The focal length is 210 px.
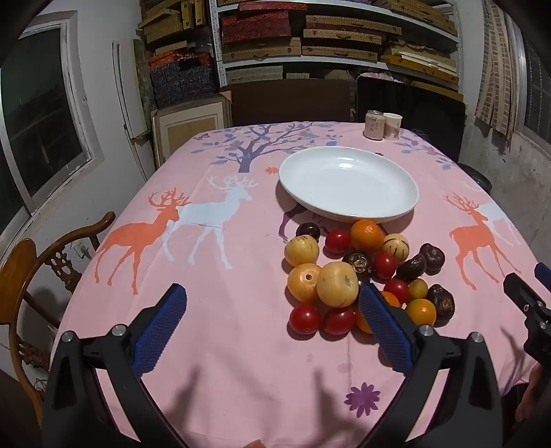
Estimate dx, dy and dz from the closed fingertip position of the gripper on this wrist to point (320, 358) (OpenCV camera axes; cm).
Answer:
(4.6, 8.8, 3.7)

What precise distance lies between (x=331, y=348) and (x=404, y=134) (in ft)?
2.53

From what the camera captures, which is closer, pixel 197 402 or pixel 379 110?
pixel 197 402

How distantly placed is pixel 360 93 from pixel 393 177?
3.641 feet

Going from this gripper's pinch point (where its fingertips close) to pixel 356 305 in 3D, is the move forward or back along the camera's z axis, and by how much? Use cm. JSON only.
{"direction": "forward", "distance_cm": 5.4}

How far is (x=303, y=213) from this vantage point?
331 mm

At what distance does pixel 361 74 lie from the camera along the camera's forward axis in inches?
44.00

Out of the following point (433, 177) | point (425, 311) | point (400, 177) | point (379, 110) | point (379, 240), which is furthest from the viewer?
point (379, 110)

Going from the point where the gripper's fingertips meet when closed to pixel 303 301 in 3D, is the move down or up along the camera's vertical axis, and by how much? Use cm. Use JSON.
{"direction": "down", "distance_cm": 4.0}

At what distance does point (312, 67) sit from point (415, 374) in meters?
1.64

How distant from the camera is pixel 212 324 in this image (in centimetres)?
20.0

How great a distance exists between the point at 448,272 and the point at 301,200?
0.24 meters

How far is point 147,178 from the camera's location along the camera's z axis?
4.780ft

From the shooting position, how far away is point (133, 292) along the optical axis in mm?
221

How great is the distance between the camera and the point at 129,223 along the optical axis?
12.91 inches

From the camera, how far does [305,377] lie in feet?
0.51

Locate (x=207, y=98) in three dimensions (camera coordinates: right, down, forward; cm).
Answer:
(-46.5, -91.9, 125.7)

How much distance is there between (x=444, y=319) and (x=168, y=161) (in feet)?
2.20

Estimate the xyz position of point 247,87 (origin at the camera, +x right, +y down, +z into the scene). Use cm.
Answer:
(-17.3, -95.7, 121.9)

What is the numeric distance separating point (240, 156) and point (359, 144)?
1.123 feet

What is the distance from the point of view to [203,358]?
0.558 ft

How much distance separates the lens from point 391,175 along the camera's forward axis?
0.38m

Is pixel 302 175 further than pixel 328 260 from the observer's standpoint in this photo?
Yes

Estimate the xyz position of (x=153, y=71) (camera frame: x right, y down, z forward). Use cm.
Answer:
(-96.3, -125.9, 116.2)

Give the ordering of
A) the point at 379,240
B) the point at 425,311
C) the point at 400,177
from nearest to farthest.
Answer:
the point at 425,311 → the point at 379,240 → the point at 400,177

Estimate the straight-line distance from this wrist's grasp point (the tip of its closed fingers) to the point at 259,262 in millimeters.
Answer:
135

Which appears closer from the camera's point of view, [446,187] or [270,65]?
[446,187]
